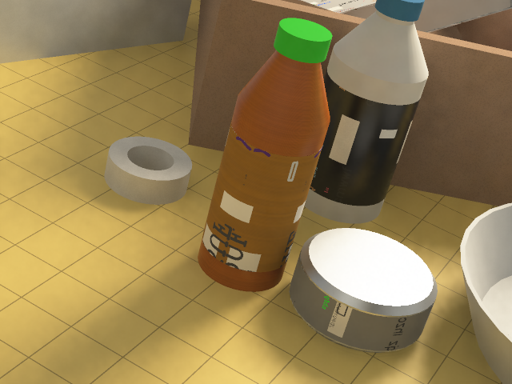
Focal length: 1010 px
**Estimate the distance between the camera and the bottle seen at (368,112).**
About 66.2 cm

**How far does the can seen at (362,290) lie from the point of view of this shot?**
About 57.7 cm

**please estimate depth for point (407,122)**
About 67.9 cm

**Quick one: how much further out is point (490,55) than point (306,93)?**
About 16.4 cm

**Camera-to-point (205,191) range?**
About 69.8 cm

